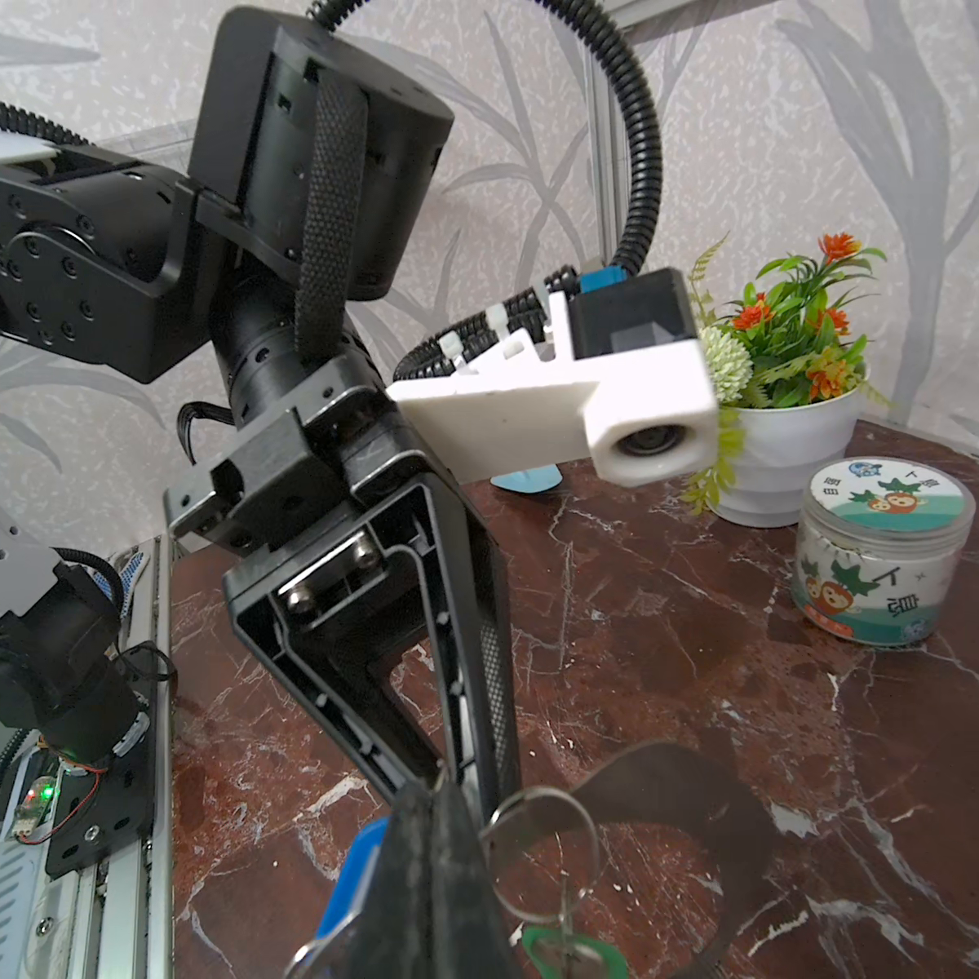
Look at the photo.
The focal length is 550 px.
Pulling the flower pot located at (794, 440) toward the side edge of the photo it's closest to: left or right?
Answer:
right
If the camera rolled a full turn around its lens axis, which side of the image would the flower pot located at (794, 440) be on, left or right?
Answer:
right
